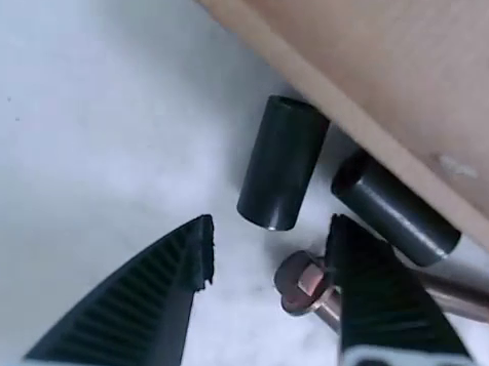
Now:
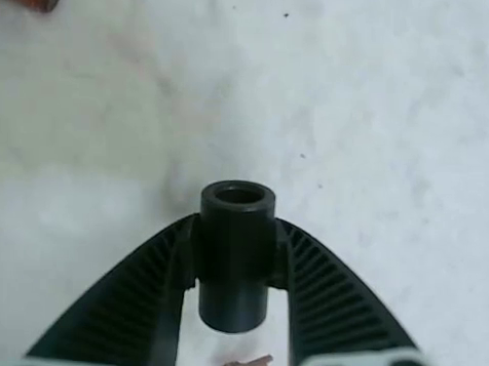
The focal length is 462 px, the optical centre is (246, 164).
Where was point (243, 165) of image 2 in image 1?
out of view
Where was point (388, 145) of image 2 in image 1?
out of view
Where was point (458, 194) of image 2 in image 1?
out of view
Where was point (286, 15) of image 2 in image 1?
out of view
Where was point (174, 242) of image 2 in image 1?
on the gripper
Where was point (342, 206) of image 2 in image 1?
out of view
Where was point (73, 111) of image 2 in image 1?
out of view
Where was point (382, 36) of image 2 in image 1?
out of view
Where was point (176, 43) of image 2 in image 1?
out of view
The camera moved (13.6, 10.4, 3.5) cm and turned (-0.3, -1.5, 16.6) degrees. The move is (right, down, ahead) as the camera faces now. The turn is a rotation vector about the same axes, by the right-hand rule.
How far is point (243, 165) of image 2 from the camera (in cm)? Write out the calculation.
Match in image 1: out of view, so can't triangulate
Estimated depth ≈ 13.9 cm
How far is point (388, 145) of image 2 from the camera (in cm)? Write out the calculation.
Match in image 1: out of view, so can't triangulate
Estimated depth ≈ 13.9 cm
